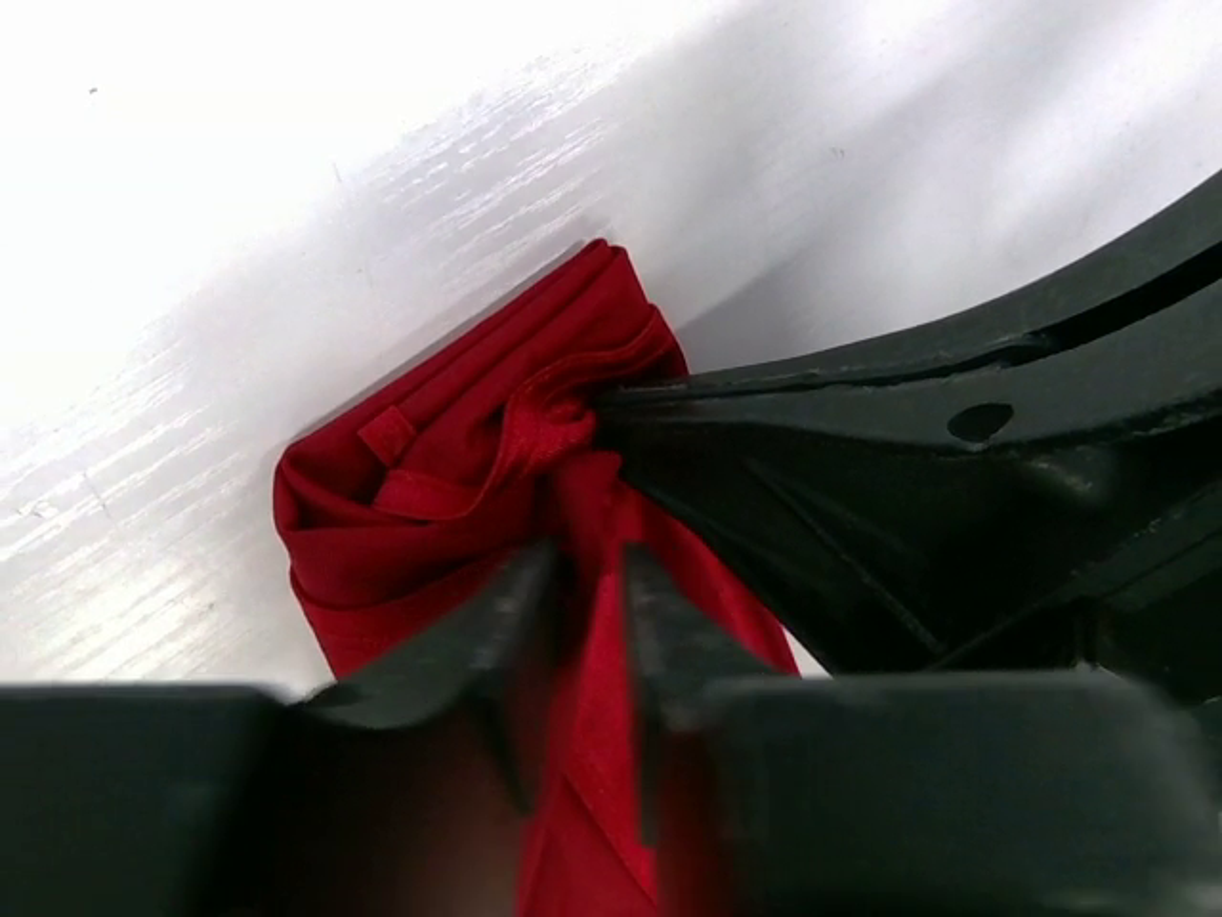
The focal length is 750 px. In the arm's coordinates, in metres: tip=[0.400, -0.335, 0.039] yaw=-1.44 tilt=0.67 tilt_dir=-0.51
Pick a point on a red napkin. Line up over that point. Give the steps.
Red napkin: pixel (468, 459)
Going straight down, the gripper lands at: (587, 550)
Error right in the picture ~ -0.020 m
Error up in the picture ~ 0.019 m
Picture right, in the arm's axes = (cos(yaw), sin(yaw)) = (cos(-1.44), sin(-1.44)) = (0.130, -0.991)
Picture up, in the arm's axes = (-sin(yaw), cos(yaw)) = (0.991, 0.130)
Move = error right * picture right + error up * picture up = -0.020 * (0.130, -0.991) + 0.019 * (0.991, 0.130) = (0.016, 0.022) m
Target = tip + move = (0.400, -0.335) + (0.016, 0.022) = (0.416, -0.313) m
Length of the move = sqrt(0.016**2 + 0.022**2) = 0.027 m
Lined up before the move (within 0.02 m)? 0.027 >= 0.02, so no
